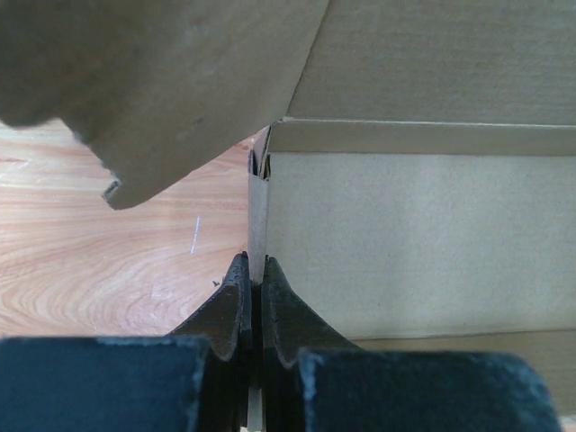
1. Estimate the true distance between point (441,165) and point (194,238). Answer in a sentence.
Measured in 3D, the distance from point (441,165) to point (194,238) is 13.9 centimeters.
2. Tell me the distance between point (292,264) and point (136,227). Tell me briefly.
Point (292,264) and point (136,227) sit about 10.8 centimeters from each other.
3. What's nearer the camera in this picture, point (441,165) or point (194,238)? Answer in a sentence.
Between point (441,165) and point (194,238), the lens is nearest to point (441,165).
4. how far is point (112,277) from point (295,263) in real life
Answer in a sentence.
In the real scene, point (295,263) and point (112,277) are separated by 11.7 centimeters, point to point.
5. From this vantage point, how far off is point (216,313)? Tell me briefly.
Looking through the camera, point (216,313) is about 8.9 centimeters away.
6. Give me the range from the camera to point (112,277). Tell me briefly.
By my estimate, point (112,277) is 21.9 centimeters from the camera.
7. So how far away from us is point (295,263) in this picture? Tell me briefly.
Point (295,263) appears at a camera distance of 17.2 centimeters.
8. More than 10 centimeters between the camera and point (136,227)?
yes
